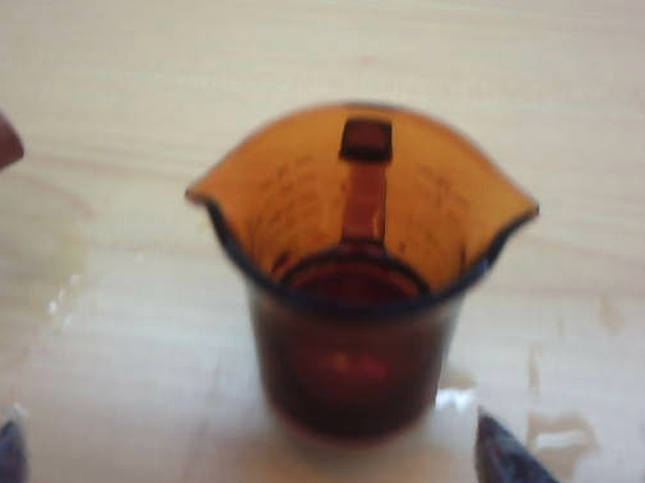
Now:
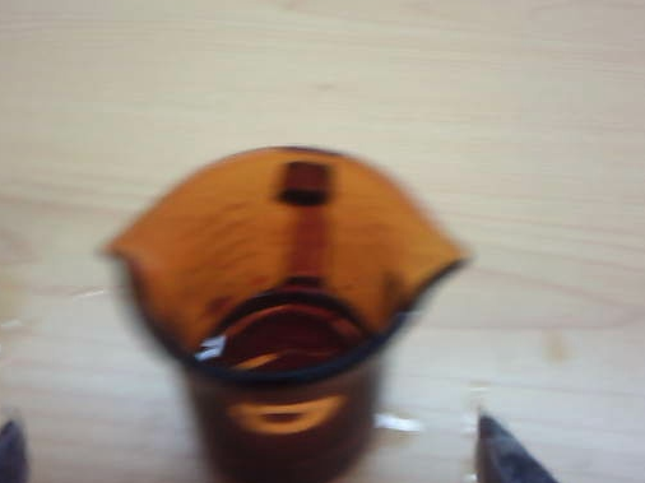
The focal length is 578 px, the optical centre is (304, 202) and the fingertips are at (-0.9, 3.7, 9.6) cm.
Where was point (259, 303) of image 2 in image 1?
[321, 260]
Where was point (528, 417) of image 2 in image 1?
[586, 380]
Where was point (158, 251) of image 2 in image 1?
[234, 199]
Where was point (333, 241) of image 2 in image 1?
[393, 200]
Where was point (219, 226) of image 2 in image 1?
[287, 179]
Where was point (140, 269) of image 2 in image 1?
[221, 213]
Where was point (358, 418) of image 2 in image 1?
[425, 370]
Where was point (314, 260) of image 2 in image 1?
[374, 219]
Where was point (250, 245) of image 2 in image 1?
[314, 200]
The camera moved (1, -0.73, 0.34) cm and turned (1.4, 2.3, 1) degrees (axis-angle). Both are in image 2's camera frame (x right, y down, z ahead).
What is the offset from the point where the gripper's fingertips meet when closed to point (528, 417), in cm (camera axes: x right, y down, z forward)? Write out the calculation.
In image 1: (586, 380)
Lens distortion: small
Without the rotation = (586, 380) rotated by (-1.4, -2.3, -1) degrees = (563, 387)
Disparity in x = 563 - 528 = 35 px
Pixels from centre = 563 - 304 = 259 px
Depth = (focal length * move right - pixels from centre * move ahead) / disparity = (578 * 1 - 259 * 0.34) / 35 = (578 - 88.06) / 35 = 489.94 / 35 = 14.0 cm
Right of the camera = (x - centre x) * depth / focal length = (528 - 304) * 14.0 / 578 = 5.4 cm
Down from the camera = (y - centre y) * depth / focal length = (417 - 202) * 14.0 / 578 = 5.2 cm
Offset = (right, down, depth) - fingertips = (5.4, 5.2, 14.0) - (-0.9, 3.7, 9.6) = (6.3, 1.5, 4.4) cm
Between the fingers? no
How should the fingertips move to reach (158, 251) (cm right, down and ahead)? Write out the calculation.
In image 1: (234, 199)
Lens distortion: small
Without the rotation = (234, 199) rotated by (-1.4, -2.3, -1) degrees = (210, 215)
Disparity in x = 210 - 158 = 52 px
Pixels from centre = 210 - 304 = -94 px
Depth = (focal length * move right - pixels from centre * move ahead) / disparity = (578 * 1 - (-94) * 0.34) / 52 = (578 - (-31.96)) / 52 = 609.96 / 52 = 11.7 cm
Right of the camera = (x - centre x) * depth / focal length = (158 - 304) * 11.7 / 578 = -3.0 cm
Down from the camera = (y - centre y) * depth / focal length = (251 - 202) * 11.7 / 578 = 1.0 cm
Offset = (right, down, depth) - fingertips = (-3.0, 1.0, 11.7) - (-0.9, 3.7, 9.6) = (-2.1, -2.7, 2.1) cm
Between the fingers? no
